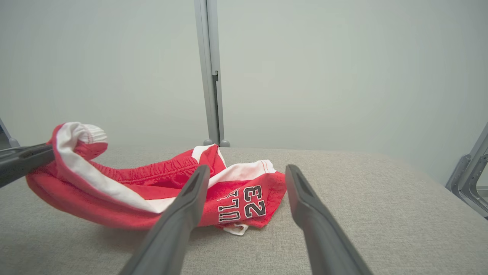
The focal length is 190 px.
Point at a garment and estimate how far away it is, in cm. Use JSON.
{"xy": [121, 198], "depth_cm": 16.2}
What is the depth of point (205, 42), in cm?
61.8
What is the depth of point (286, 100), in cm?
68.0
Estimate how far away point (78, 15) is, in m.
0.594
